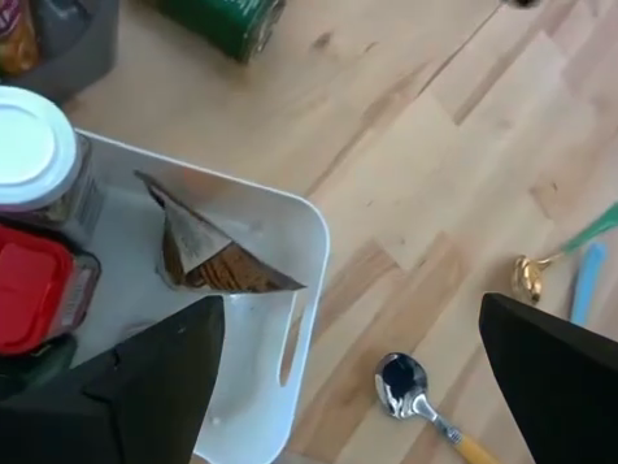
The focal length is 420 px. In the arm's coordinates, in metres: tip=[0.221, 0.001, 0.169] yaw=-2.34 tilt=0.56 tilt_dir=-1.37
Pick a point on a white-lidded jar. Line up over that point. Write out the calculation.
White-lidded jar: at (7, 148)
Going straight down, the gripper lands at: (240, 293)
Offset right in the picture ≈ -0.102 m
Offset up in the picture ≈ 0.055 m
Picture right, in the arm's axes = (cos(yaw), sin(yaw)) = (cos(-2.34), sin(-2.34)) = (-0.696, -0.718)
Picture up, in the arm's axes = (-sin(yaw), cos(yaw)) = (0.718, -0.696)
Move = offset right * picture right + offset up * picture up = -0.102 * (-0.696, -0.718) + 0.055 * (0.718, -0.696) = (0.110, 0.035) m
Target = tip + move = (0.221, 0.001) + (0.110, 0.035) = (0.331, 0.036) m
Distance to move = sqrt(0.110^2 + 0.035^2) = 0.115 m
Already lined up (within 0.02 m)? 0.115 >= 0.02, so no
